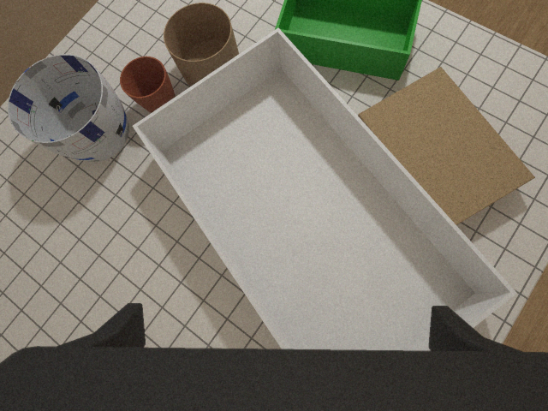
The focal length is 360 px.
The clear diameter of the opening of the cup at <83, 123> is 3.6 inches.
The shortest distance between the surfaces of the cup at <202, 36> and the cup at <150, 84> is 0.5 inches.
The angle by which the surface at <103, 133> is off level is 86 degrees.
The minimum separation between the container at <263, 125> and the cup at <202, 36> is 0.7 inches.
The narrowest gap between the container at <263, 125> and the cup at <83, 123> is 1.2 inches.
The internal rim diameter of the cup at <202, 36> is 2.7 inches.
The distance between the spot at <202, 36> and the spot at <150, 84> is 3.3 inches.
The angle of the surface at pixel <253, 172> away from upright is 90 degrees.
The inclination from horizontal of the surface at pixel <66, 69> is 87 degrees.
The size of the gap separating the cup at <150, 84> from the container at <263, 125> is 1.1 inches.
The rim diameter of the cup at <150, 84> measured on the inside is 1.8 inches.
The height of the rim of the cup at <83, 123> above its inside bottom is 2.8 inches.
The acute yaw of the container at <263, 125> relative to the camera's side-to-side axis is 54 degrees.
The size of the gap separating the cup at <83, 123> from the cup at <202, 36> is 2.7 inches.
